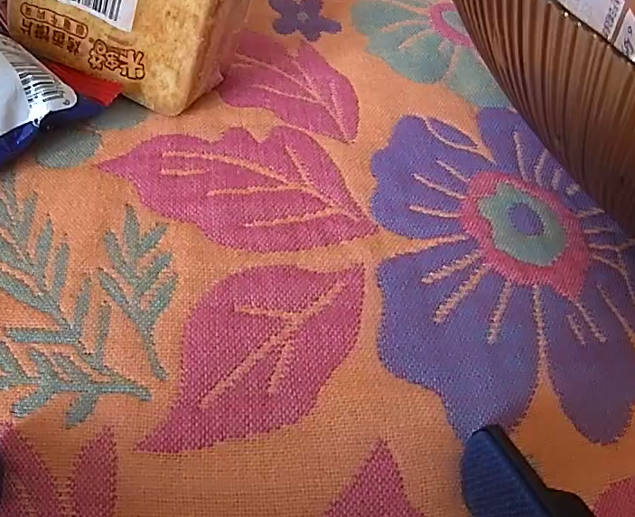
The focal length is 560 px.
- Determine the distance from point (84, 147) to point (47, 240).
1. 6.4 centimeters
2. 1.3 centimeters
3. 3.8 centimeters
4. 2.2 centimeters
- 3
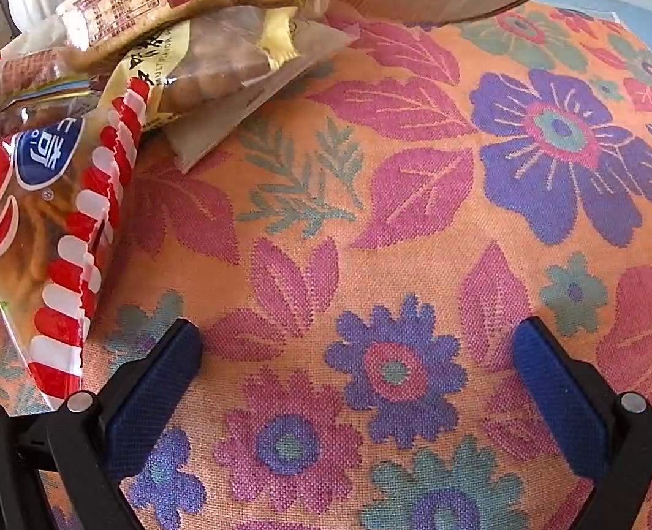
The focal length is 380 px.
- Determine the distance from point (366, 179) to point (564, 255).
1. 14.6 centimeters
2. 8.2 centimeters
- 2
